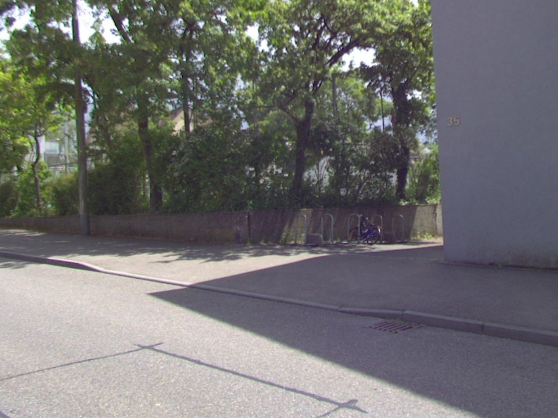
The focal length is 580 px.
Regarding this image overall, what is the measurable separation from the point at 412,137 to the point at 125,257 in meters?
9.29

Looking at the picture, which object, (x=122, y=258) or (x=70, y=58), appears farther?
(x=70, y=58)

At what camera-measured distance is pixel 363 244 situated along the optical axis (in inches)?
567

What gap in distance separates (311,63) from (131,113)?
5545mm

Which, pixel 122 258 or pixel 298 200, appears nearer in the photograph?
pixel 122 258

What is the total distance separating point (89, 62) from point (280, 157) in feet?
20.1

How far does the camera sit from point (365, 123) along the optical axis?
1877cm

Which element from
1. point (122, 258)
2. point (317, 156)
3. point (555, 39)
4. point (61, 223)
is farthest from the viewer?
point (61, 223)

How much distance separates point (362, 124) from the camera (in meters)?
18.6

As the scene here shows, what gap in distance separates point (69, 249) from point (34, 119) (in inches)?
407

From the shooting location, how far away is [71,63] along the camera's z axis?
19366 millimetres

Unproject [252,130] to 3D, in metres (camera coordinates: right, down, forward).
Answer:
(-0.71, -2.15, 16.20)

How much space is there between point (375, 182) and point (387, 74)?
378 centimetres

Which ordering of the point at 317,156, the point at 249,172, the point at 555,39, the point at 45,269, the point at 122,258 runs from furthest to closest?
1. the point at 317,156
2. the point at 249,172
3. the point at 122,258
4. the point at 45,269
5. the point at 555,39

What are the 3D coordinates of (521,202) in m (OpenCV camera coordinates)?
(4.09, -0.10, 9.44)

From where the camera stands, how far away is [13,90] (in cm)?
2287

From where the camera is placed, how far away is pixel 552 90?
9.02 meters

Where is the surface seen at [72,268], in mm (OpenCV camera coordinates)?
(-4170, 1156, 12135)

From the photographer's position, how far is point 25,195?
2493 centimetres

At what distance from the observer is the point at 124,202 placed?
19172 millimetres

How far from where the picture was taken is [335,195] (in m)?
17.3

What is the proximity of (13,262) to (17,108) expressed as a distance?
14396 millimetres

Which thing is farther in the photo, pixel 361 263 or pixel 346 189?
pixel 346 189
